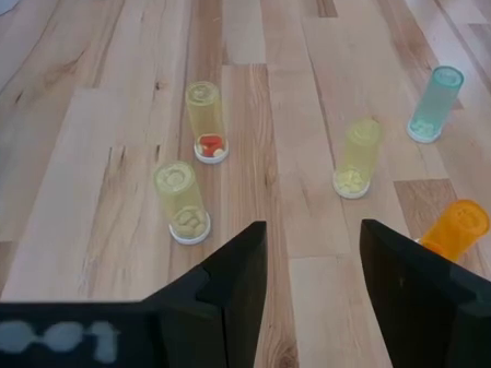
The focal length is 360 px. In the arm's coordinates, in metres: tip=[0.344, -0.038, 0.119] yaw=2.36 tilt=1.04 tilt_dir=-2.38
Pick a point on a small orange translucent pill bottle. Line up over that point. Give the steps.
Small orange translucent pill bottle: pixel (462, 225)
Going straight down, the gripper lands at: (293, 342)
Error right in the picture: about 0.085 m
Error up in the picture: about 0.042 m
Picture right, in the arm's axes = (cos(yaw), sin(yaw)) = (cos(2.36), sin(2.36)) = (-0.710, 0.704)
Picture up, in the arm's axes = (-sin(yaw), cos(yaw)) = (-0.704, -0.710)
Move = error right * picture right + error up * picture up = 0.085 * (-0.710, 0.704) + 0.042 * (-0.704, -0.710) = (-0.090, 0.030) m
Target = tip + move = (0.344, -0.038) + (-0.090, 0.030) = (0.254, -0.008) m
Distance to move = sqrt((-0.090)^2 + 0.030^2) = 0.095 m
Lined up already (within 0.02 m)? 0.095 >= 0.02, so no
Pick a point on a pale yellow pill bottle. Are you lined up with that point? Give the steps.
Pale yellow pill bottle: pixel (175, 176)
Going straight down, the gripper lands at: (293, 342)
Error right in the picture: about -0.068 m
Error up in the picture: about 0.067 m
Picture right, in the arm's axes = (cos(yaw), sin(yaw)) = (cos(2.36), sin(2.36)) = (-0.710, 0.704)
Picture up, in the arm's axes = (-sin(yaw), cos(yaw)) = (-0.704, -0.710)
Move = error right * picture right + error up * picture up = -0.068 * (-0.710, 0.704) + 0.067 * (-0.704, -0.710) = (0.001, -0.095) m
Target = tip + move = (0.344, -0.038) + (0.001, -0.095) = (0.345, -0.133) m
Distance to move = sqrt(0.001^2 + (-0.095)^2) = 0.095 m
Lined up (within 0.02 m)? 0.095 >= 0.02, so no
